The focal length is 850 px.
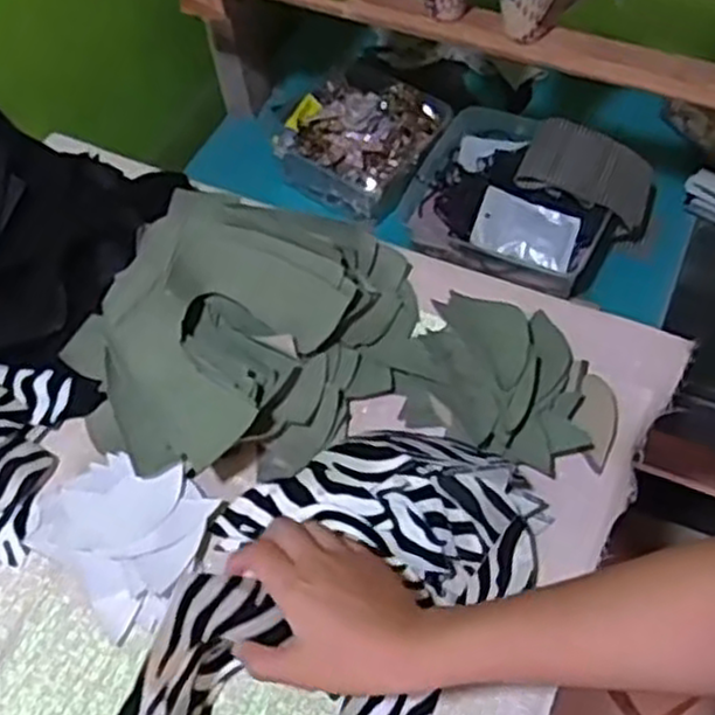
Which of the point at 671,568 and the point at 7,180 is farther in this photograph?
the point at 7,180

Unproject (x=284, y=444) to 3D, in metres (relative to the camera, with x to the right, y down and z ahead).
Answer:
(-0.052, 0.063, 0.634)

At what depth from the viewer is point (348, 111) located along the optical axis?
915mm

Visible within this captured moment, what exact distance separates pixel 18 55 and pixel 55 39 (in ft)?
0.125

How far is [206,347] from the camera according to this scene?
63.4 centimetres

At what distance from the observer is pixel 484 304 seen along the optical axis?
2.222ft

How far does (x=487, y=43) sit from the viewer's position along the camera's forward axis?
2.359ft

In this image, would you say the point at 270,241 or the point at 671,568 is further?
the point at 270,241

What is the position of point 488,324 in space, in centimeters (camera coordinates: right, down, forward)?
(10.5, -2.7, 66.2)

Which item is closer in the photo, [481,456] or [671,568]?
[671,568]

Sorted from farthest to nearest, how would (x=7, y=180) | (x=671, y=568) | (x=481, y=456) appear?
(x=7, y=180) > (x=481, y=456) > (x=671, y=568)

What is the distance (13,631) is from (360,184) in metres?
0.532

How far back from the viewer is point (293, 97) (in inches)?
41.03

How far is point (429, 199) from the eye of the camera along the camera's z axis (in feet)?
2.882

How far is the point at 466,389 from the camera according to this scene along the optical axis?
0.626m

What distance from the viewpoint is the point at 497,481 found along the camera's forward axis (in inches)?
22.72

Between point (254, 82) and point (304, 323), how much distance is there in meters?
0.470

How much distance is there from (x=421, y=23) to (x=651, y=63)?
205 millimetres

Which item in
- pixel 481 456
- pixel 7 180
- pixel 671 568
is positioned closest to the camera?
pixel 671 568

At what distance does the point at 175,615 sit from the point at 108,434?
0.206m

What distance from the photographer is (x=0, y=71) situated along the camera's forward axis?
2.505 ft

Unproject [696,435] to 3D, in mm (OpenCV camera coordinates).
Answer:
(324, 73, 787)

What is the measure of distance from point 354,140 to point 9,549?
0.518 metres
